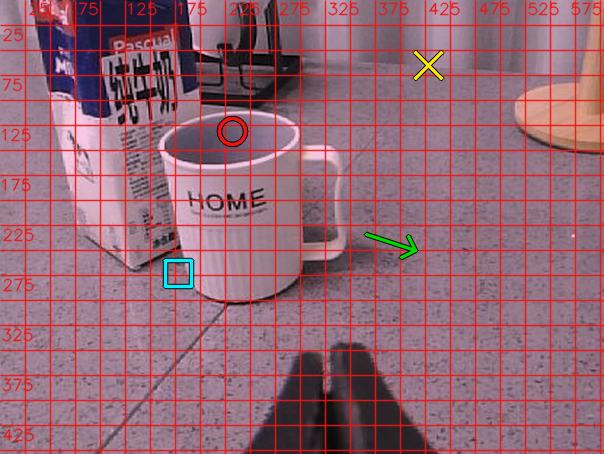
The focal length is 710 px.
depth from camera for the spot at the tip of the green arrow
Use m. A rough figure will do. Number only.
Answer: 0.48
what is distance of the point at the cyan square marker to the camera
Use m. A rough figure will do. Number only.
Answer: 0.48
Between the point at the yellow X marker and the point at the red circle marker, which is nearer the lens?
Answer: point at the red circle marker
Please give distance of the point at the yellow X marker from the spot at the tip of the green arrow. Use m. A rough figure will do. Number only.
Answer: 0.41
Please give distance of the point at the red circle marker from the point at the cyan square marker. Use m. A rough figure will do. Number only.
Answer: 0.10
